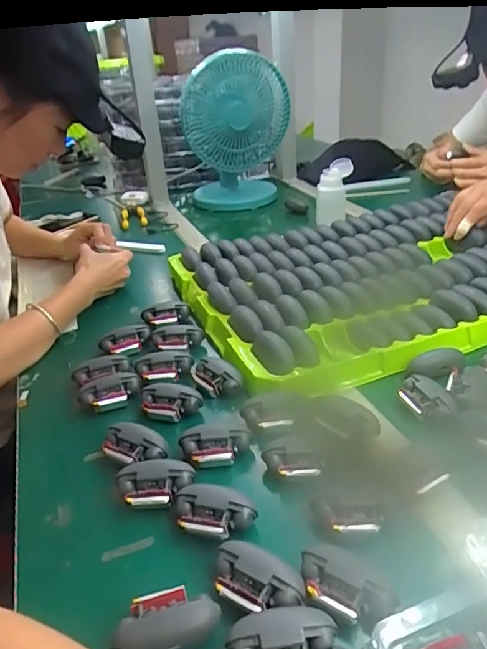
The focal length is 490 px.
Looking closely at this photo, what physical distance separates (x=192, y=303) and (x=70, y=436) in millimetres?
237

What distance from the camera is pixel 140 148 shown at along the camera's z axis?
65.5 centimetres

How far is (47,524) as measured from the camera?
400 millimetres

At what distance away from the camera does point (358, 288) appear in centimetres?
64.0

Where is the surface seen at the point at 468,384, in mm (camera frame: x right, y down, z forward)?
(219, 59, 482)

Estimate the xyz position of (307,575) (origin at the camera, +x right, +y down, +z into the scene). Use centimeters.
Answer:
(4.2, 16.5, 32.5)

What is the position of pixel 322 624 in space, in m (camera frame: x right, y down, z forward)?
(0.047, 0.178, 0.293)

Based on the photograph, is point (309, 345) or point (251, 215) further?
point (251, 215)

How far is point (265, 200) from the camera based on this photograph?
102.3cm

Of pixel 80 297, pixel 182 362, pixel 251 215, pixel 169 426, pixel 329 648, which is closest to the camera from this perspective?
pixel 329 648

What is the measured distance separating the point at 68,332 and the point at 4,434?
17.4 centimetres

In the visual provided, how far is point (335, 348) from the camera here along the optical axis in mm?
568

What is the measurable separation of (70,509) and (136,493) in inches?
2.34

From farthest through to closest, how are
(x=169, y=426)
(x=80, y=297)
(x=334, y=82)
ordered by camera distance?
1. (x=334, y=82)
2. (x=80, y=297)
3. (x=169, y=426)

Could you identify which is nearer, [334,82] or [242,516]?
[242,516]

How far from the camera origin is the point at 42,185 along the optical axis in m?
1.158

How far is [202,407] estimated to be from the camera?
0.493 meters

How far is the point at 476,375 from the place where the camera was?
492 millimetres

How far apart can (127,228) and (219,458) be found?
61.7cm

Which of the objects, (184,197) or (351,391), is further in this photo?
(184,197)

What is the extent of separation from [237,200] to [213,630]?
810 millimetres

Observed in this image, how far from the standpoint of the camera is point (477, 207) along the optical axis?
2.332ft

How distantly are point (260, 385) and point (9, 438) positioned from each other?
0.391 meters
